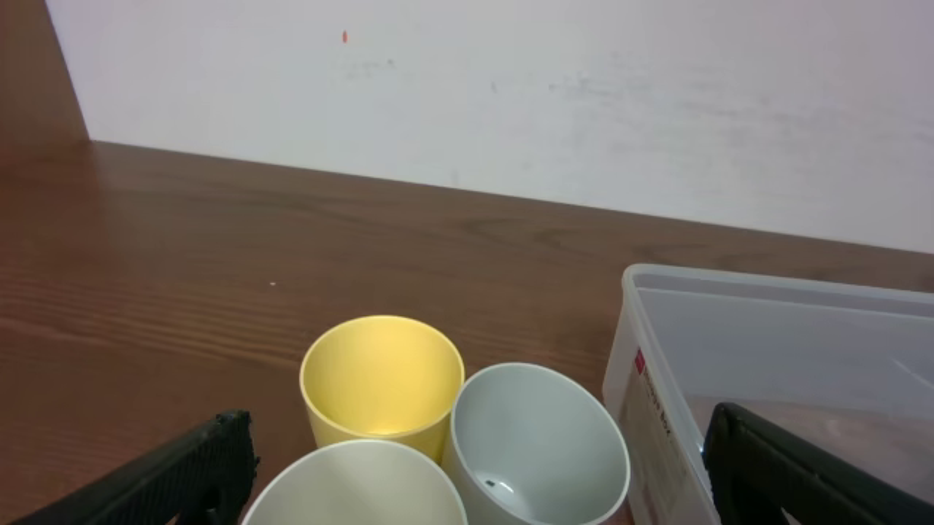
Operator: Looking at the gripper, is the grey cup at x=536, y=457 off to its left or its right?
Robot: right
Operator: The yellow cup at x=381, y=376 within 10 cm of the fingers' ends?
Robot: no
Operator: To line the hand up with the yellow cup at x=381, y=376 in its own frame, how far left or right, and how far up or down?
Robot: left: 49 mm, down: 101 mm
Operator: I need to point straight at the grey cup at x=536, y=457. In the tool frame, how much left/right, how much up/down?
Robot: right: 36 mm, down: 131 mm
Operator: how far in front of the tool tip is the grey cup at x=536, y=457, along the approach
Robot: around 109 mm
